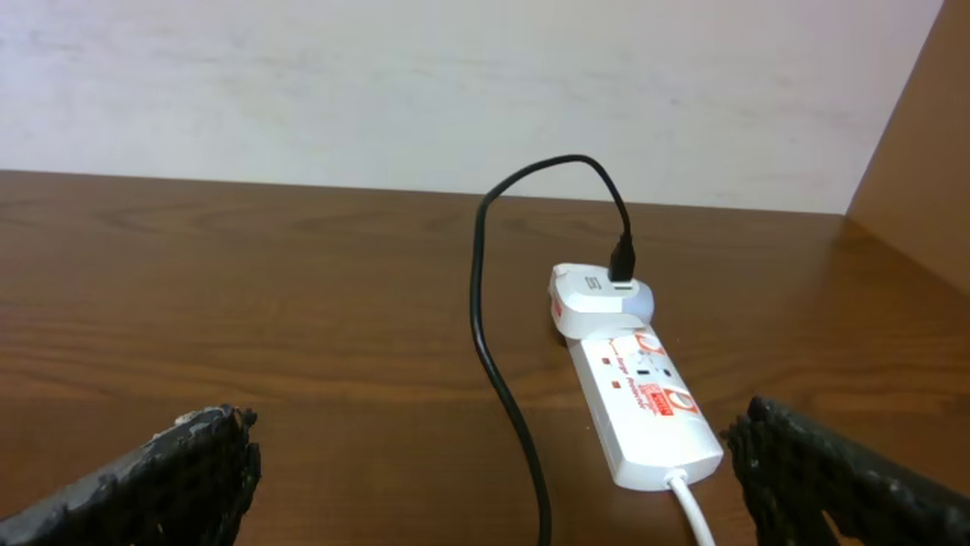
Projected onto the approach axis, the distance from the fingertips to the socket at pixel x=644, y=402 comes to 6.5 inches.
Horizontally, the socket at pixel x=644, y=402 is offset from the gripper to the right.
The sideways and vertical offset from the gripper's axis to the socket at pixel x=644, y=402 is 3.9 inches right and 4.9 inches down.
